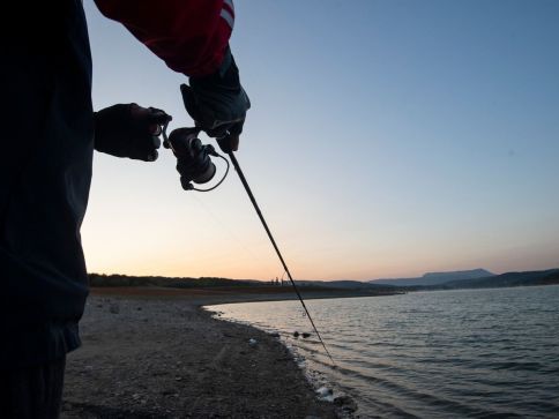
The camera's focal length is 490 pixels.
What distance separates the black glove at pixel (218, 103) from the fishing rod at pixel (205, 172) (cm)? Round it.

approx. 39 cm

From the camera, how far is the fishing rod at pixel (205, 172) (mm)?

approx. 1312 mm

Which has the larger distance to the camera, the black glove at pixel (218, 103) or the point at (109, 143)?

the point at (109, 143)

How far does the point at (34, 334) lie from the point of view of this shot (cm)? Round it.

approx. 62 cm

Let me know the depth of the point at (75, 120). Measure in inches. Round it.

approx. 27 in

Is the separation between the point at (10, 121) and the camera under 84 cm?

yes

